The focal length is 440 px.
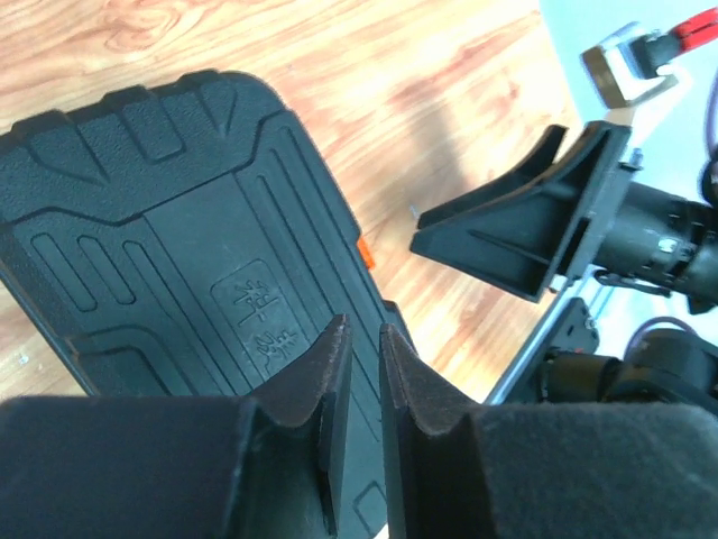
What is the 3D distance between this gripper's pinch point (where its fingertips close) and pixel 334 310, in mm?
74

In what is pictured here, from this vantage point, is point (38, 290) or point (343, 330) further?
point (38, 290)

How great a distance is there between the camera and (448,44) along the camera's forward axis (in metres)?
0.377

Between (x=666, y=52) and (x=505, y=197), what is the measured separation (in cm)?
11.4

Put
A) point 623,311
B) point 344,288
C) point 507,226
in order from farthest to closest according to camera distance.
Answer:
point 623,311 → point 507,226 → point 344,288

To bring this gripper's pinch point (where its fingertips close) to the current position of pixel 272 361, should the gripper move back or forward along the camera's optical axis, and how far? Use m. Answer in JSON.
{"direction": "forward", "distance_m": 0.050}

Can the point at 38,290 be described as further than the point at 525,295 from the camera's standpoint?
No

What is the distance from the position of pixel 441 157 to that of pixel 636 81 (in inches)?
6.12

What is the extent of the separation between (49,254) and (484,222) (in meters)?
0.206

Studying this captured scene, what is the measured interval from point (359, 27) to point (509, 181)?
15.8 cm

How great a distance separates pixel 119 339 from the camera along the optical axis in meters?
0.163

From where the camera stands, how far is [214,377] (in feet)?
0.608

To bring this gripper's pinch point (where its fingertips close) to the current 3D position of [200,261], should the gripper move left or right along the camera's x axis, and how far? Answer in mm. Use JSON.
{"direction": "left", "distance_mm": 68}

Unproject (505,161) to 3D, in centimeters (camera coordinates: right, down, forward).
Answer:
(13.4, -10.8, 41.9)

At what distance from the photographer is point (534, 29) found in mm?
459

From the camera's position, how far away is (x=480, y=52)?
403 millimetres

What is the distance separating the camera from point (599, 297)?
521 millimetres

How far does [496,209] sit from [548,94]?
0.981ft

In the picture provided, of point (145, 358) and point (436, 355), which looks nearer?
point (145, 358)

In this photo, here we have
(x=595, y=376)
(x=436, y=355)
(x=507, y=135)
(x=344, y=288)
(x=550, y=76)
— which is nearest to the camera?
(x=344, y=288)

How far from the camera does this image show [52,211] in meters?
0.153

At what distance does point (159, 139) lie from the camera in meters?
0.173

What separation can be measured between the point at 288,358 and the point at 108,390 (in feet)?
0.243

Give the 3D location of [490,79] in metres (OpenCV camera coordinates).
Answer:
(0.118, -0.183, 0.411)

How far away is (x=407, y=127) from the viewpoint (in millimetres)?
346

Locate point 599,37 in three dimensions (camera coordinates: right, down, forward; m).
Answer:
(0.259, -0.261, 0.479)

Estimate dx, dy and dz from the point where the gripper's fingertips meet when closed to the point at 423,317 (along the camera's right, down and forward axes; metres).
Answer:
(0.046, 0.016, 0.200)
